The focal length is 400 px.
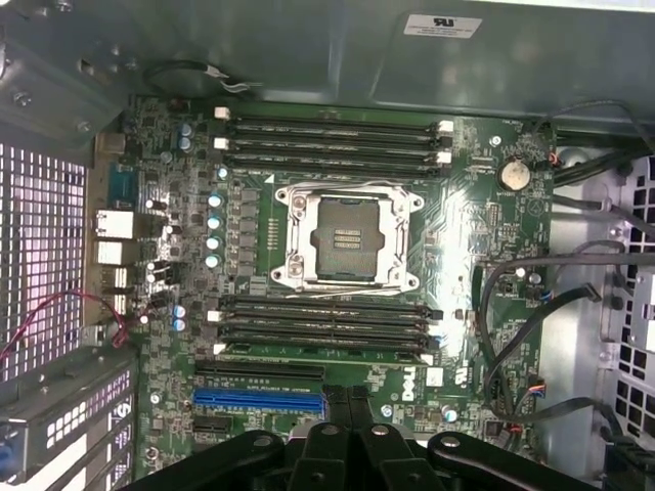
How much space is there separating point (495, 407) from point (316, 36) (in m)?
0.264

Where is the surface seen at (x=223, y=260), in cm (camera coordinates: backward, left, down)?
(-28.2, 7.2, 0.7)

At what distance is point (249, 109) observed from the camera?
27.8 centimetres

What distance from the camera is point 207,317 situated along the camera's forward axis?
0.284 metres

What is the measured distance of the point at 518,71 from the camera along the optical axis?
0.210m

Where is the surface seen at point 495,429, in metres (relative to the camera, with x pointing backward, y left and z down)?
(-0.287, -0.122, 0.129)

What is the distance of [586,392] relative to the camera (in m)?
0.306

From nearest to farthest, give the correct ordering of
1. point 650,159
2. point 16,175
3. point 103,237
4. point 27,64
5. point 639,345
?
point 27,64 → point 16,175 → point 639,345 → point 103,237 → point 650,159

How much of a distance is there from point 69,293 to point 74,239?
32 mm

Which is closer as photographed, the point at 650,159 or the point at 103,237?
the point at 103,237

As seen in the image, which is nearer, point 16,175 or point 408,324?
point 16,175

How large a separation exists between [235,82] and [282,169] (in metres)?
0.063

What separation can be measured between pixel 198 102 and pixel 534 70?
0.210 metres

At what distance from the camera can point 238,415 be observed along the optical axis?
28.7 cm

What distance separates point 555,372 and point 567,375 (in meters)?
0.010

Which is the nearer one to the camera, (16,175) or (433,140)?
(16,175)

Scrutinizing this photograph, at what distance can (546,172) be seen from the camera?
28.2cm

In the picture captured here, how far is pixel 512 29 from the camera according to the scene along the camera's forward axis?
0.168 metres

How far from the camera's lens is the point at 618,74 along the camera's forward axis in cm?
20.3

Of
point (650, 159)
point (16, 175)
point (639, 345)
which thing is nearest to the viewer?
point (16, 175)

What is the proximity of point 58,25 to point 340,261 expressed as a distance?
195 mm

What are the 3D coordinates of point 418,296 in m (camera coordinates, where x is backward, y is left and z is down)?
(-0.284, -0.064, 0.032)

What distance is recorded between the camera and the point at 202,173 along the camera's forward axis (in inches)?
11.02
